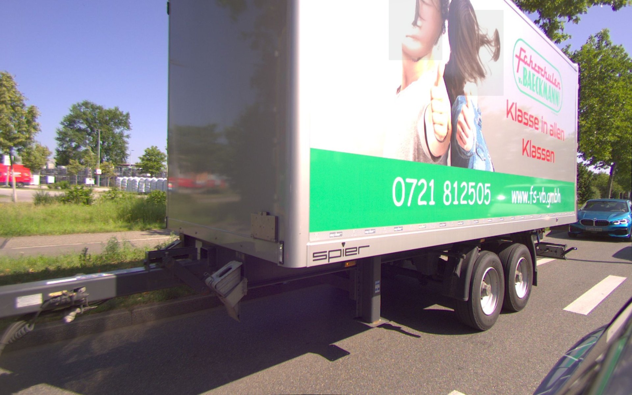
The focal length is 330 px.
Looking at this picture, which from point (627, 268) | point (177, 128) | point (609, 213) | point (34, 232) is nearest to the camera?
point (177, 128)

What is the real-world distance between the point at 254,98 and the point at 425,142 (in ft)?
4.63

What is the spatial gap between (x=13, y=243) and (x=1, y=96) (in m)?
11.2

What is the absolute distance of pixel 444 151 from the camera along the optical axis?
2849mm

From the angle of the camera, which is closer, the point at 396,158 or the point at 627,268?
the point at 396,158

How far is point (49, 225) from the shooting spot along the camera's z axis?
9987 mm

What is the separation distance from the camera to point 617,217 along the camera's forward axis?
11145mm

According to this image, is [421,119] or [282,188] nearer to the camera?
[282,188]

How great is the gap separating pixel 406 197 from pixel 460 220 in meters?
0.78

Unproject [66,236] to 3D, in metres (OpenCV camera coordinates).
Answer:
(-6.90, 1.16, 9.19)

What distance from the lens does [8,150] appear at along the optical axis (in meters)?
15.1

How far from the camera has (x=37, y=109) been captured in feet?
52.2

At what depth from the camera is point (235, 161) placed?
8.39 ft

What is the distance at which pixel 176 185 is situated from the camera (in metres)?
3.75

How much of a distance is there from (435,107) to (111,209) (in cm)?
1240

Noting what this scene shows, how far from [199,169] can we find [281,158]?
1449 millimetres

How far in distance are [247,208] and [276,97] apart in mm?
805

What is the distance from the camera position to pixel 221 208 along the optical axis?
109 inches

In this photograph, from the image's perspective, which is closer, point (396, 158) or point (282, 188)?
point (282, 188)

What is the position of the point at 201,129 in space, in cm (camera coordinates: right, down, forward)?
(-106, -60, 315)

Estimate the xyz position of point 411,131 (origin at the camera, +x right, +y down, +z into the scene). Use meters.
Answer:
(0.78, -0.47, 2.56)

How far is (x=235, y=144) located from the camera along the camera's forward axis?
257 cm

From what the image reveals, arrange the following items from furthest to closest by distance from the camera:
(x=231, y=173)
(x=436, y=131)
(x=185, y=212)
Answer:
1. (x=185, y=212)
2. (x=436, y=131)
3. (x=231, y=173)
